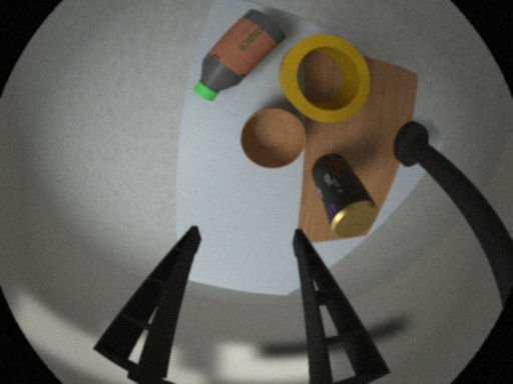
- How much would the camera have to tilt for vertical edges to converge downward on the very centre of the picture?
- 40°
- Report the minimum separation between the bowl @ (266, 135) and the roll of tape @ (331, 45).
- 0.9 cm
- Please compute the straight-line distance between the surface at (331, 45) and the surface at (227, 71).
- 11.4 cm
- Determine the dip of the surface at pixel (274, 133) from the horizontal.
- 0°
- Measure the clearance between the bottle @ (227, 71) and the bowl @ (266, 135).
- 4.0 cm
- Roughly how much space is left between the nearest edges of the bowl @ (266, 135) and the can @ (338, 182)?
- 4.5 cm
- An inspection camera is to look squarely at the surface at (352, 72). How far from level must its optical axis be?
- 0°
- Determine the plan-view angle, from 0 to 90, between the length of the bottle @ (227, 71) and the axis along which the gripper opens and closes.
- 48°
